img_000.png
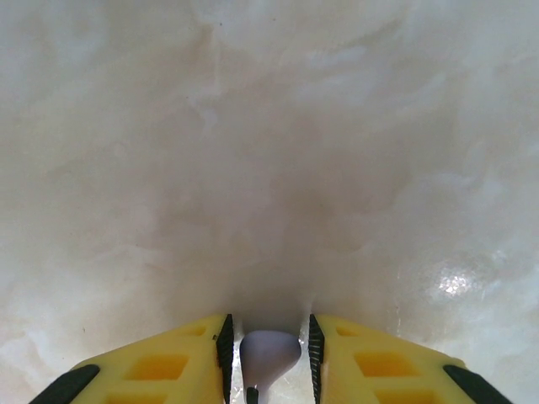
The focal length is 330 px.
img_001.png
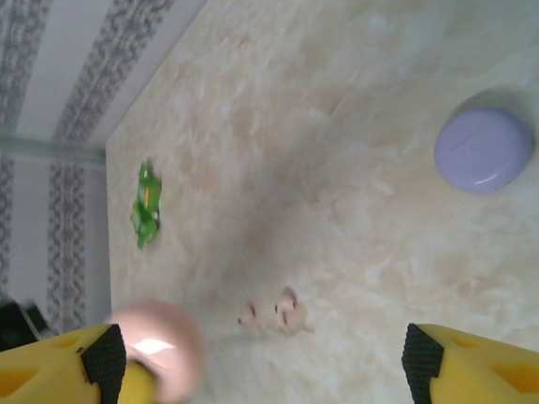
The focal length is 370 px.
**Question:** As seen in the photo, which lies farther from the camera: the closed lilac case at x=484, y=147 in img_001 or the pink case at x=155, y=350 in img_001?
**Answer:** the closed lilac case

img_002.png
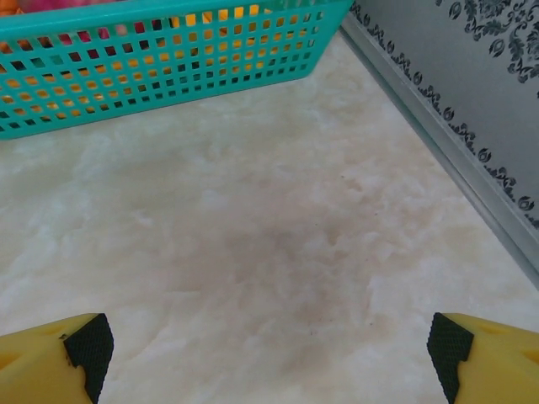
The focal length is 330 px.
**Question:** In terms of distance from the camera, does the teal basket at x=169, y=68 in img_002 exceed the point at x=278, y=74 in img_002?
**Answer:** nope

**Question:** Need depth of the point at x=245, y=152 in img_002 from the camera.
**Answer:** 26.7 centimeters

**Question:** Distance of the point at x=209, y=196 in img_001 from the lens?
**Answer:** 45.9 centimeters

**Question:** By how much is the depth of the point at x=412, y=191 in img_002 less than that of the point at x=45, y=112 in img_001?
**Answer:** 42.6 centimeters

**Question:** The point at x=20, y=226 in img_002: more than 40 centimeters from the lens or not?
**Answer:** nope

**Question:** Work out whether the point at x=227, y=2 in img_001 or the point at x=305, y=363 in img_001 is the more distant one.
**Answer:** the point at x=227, y=2 in img_001

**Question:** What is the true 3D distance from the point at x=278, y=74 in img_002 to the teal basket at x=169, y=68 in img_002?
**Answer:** 9.7 centimeters

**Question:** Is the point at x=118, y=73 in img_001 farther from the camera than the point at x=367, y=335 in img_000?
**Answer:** yep

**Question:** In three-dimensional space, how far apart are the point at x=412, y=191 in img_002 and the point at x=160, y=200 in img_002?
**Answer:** 19.0 centimeters

